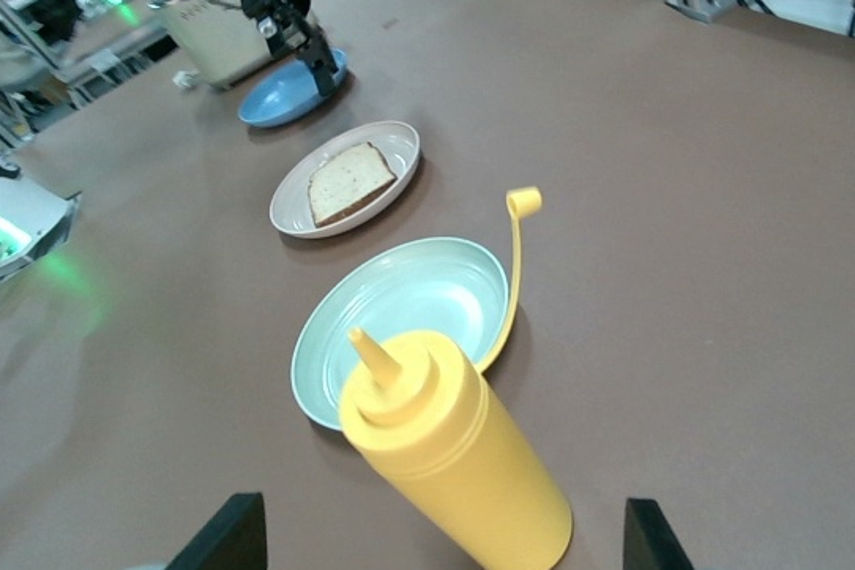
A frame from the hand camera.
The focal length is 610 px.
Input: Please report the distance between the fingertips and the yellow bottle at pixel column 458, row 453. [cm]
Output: 8.5 cm
